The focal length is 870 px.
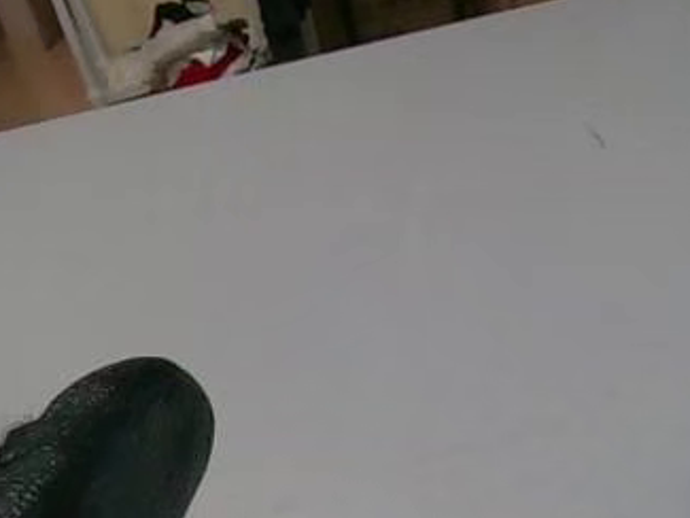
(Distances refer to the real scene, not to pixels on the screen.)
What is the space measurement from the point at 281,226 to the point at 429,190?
0.077m

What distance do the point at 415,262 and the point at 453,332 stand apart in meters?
0.060

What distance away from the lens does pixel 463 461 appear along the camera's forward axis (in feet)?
0.886

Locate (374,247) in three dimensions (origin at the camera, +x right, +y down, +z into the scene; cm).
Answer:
(1.4, -0.5, 40.5)

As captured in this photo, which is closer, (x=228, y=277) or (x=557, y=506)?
(x=557, y=506)

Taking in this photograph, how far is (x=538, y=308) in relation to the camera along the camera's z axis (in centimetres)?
33.3

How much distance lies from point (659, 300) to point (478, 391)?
0.082 m

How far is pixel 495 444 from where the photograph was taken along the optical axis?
0.273 m

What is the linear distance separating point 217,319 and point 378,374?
9.4 centimetres

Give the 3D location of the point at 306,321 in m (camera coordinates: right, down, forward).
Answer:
(-0.016, 0.027, 0.362)

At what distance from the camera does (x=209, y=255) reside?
434 mm

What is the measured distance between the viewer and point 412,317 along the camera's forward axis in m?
0.347

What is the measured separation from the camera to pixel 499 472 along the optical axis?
0.862 ft

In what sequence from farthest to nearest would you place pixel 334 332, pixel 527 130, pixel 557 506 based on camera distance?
1. pixel 527 130
2. pixel 334 332
3. pixel 557 506

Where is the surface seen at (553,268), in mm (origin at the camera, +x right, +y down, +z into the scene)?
(86, 4, 356)

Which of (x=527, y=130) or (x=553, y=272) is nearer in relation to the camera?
(x=553, y=272)

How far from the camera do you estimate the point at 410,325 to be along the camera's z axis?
0.342 metres

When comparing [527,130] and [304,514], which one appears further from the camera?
[527,130]

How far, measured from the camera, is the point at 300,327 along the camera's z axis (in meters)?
0.359

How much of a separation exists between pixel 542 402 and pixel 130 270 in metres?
0.236

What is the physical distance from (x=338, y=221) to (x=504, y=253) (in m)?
0.095

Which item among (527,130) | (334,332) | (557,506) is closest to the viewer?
(557,506)

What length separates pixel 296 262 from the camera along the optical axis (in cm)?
41.0
